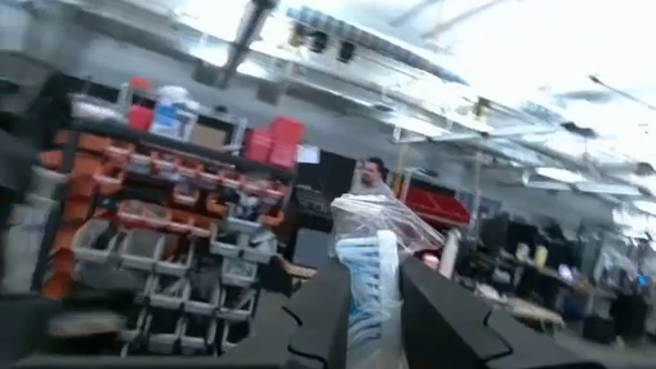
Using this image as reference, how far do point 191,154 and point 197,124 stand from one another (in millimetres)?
181

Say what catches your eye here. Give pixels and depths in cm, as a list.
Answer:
- brush (367, 283): 9.6 cm

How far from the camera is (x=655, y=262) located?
476.8 centimetres

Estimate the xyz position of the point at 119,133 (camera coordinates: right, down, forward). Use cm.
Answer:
(-97.5, -23.6, 195.6)

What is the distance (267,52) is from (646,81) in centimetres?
331.9

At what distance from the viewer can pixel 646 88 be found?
11.205 feet

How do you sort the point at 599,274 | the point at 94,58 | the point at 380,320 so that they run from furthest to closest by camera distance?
1. the point at 599,274
2. the point at 94,58
3. the point at 380,320

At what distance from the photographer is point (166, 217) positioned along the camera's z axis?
1975 mm

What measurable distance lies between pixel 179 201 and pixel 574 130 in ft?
13.282

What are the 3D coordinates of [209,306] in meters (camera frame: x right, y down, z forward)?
(-0.565, 0.581, 1.964)

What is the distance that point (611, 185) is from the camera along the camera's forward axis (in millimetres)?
4989

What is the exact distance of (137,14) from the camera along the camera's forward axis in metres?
3.955

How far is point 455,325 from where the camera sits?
2.64 inches

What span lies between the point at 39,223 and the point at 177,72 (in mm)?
2334

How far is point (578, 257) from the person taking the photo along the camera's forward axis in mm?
4862

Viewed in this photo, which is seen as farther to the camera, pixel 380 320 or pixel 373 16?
pixel 373 16

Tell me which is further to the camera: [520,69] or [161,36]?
[161,36]

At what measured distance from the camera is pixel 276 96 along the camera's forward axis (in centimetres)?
447.3
